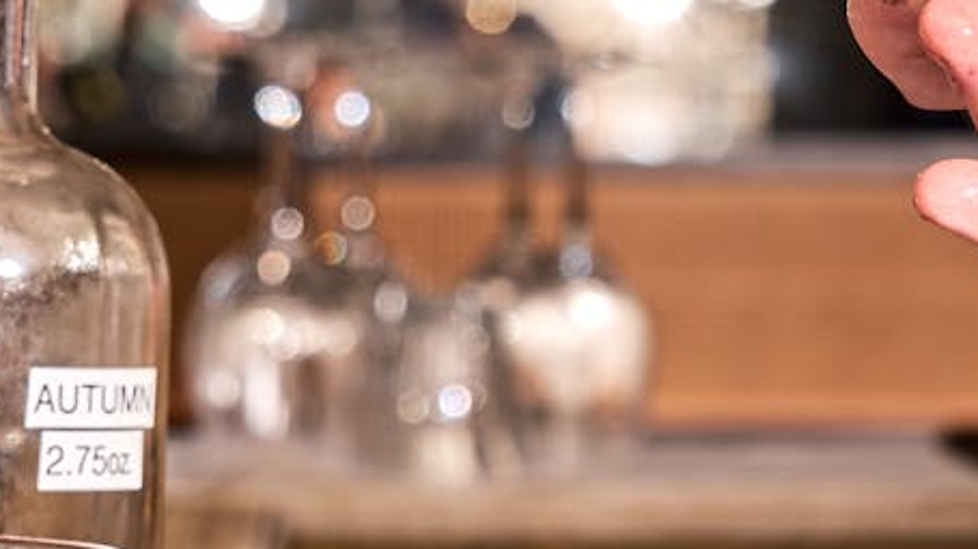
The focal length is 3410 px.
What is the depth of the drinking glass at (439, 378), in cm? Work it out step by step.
Edges: (449, 294), (449, 485)
Actual size ~ 16.8 cm
Size in the image = 485 - 294 = 191 px
Distance from the camera = focal length * actual size / size in the image = 3410 * 16.8 / 191 = 299.9 cm
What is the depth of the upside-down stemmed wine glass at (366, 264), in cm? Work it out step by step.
Edges: (333, 67), (384, 461)
Actual size ~ 38.0 cm
Size in the image = sqrt((384 - 333)**2 + (461 - 67)**2) = 397 px
Distance from the camera = focal length * actual size / size in the image = 3410 * 38.0 / 397 = 326.4 cm
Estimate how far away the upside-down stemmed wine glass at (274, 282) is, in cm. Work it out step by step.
Edges: (300, 95), (255, 442)
Actual size ~ 33.8 cm
Size in the image = sqrt((300 - 255)**2 + (442 - 95)**2) = 350 px
Distance from the camera = focal length * actual size / size in the image = 3410 * 33.8 / 350 = 329.3 cm
